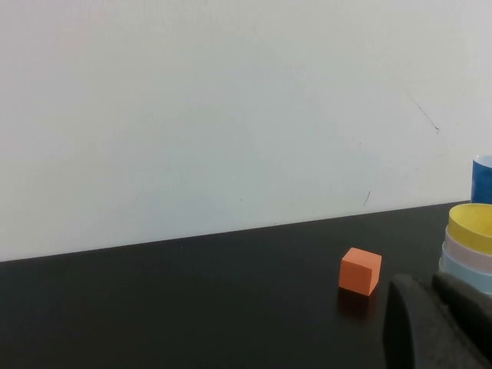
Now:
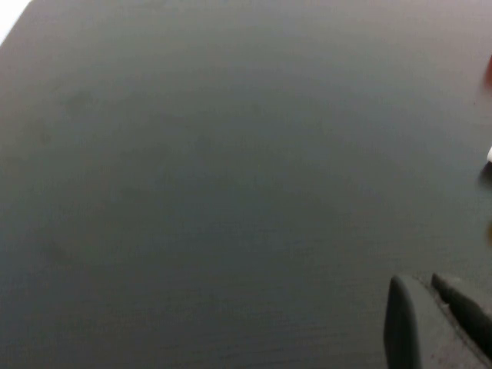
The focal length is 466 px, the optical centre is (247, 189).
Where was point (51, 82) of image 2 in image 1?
out of view
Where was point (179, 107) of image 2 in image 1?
out of view
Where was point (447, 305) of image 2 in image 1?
on the gripper
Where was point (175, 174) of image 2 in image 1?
out of view
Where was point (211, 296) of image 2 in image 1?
out of view
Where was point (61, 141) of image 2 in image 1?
out of view
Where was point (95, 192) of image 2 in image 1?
out of view
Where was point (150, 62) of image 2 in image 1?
[51, 339]
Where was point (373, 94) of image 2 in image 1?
[249, 347]
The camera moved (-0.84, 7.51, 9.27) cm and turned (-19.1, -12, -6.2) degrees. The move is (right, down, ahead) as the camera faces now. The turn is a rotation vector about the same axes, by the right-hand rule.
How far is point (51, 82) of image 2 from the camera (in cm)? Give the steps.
Match in image 1: out of view, so can't triangulate
Depth ≈ 35.8 cm
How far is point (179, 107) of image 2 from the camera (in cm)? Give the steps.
Match in image 1: out of view, so can't triangulate
Depth ≈ 33.8 cm
